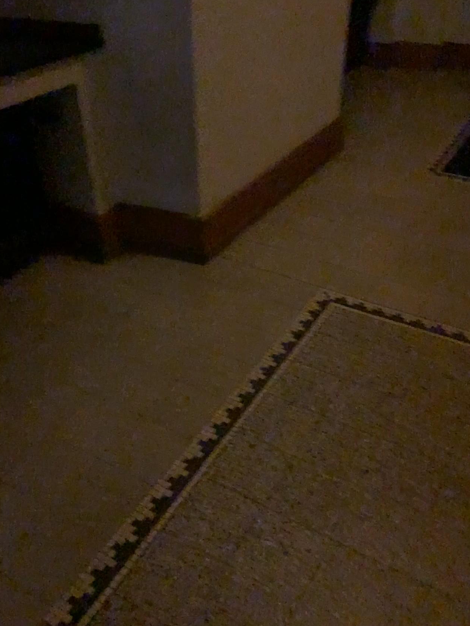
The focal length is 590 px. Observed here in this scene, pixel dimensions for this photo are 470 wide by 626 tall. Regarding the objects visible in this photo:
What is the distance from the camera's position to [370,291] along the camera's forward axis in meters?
2.51

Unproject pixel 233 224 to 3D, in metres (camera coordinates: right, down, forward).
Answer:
(-0.01, -0.43, 2.86)

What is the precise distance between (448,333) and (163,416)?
1139 mm

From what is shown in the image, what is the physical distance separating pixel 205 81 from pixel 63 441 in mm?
1486

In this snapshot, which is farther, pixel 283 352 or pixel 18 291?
pixel 18 291

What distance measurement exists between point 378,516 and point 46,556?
883 mm

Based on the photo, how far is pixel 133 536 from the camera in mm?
1562

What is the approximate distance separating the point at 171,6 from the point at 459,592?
6.84ft

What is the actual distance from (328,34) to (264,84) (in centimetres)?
80

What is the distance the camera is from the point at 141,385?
6.68ft

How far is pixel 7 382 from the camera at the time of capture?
2.05 meters

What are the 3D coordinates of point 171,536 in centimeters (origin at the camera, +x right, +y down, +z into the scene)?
(-17, 59, 157)

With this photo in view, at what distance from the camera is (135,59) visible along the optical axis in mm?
2308

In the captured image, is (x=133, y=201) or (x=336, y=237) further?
(x=336, y=237)

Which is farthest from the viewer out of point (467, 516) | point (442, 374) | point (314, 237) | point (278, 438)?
point (314, 237)

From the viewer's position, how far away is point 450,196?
3274 millimetres

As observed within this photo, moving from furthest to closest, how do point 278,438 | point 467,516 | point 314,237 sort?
point 314,237, point 278,438, point 467,516

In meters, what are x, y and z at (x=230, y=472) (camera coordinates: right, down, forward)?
(-0.01, 0.47, 1.74)

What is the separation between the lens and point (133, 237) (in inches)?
108

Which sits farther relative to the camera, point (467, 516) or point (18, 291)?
point (18, 291)

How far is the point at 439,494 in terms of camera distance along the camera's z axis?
1673mm

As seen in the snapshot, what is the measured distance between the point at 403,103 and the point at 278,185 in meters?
2.13

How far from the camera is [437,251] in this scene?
277 cm
